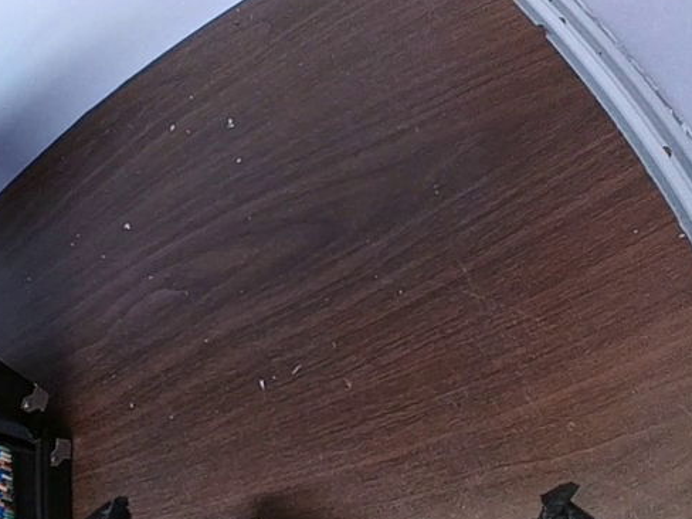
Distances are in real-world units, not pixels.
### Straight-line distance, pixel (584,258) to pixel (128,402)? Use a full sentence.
In the real scene, pixel (584,258) and pixel (128,402) are separated by 11.8 in, point to point.

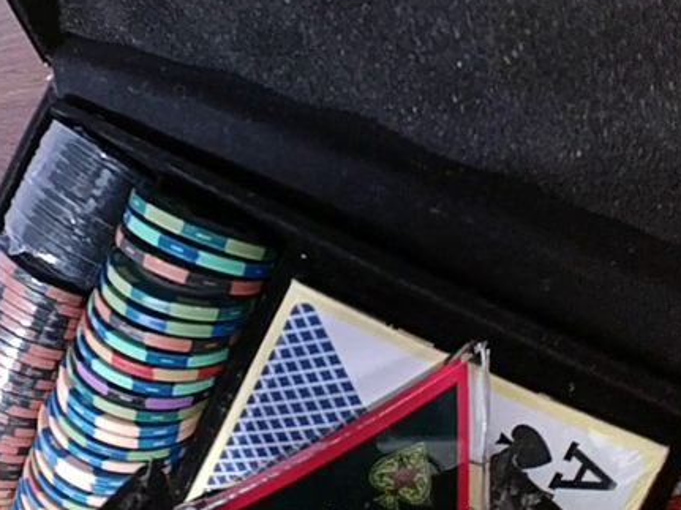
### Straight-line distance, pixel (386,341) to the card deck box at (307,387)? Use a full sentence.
In the real scene, pixel (386,341) and the card deck box at (307,387) are separated by 0.8 in, point to point.

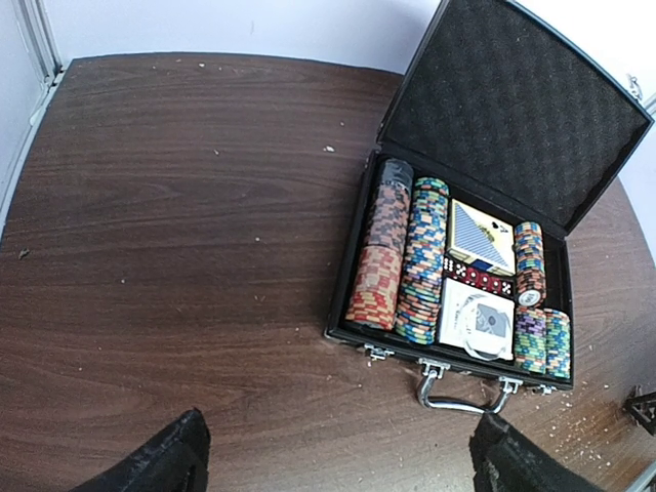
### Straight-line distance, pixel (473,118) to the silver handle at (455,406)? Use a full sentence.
In the real scene, pixel (473,118) and the silver handle at (455,406) are separated by 11.6 in, point to point.

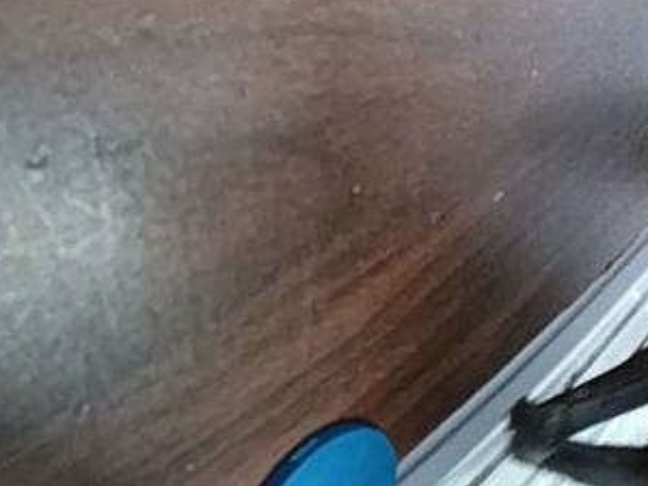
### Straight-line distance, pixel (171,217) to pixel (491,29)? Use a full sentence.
In the real scene, pixel (171,217) and pixel (491,29) are separated by 3.6 in, point to point.

